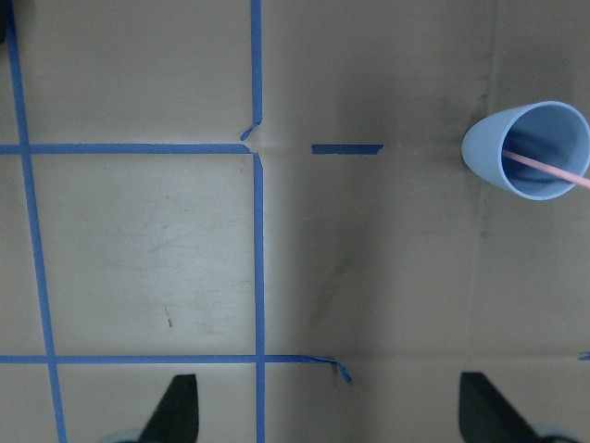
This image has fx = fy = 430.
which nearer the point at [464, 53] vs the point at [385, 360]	the point at [464, 53]
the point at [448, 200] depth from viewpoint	45.6 cm
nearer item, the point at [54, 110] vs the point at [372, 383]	the point at [54, 110]
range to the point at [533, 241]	46.6 cm
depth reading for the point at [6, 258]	46.8 cm
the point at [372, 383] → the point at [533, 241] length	24.2 cm
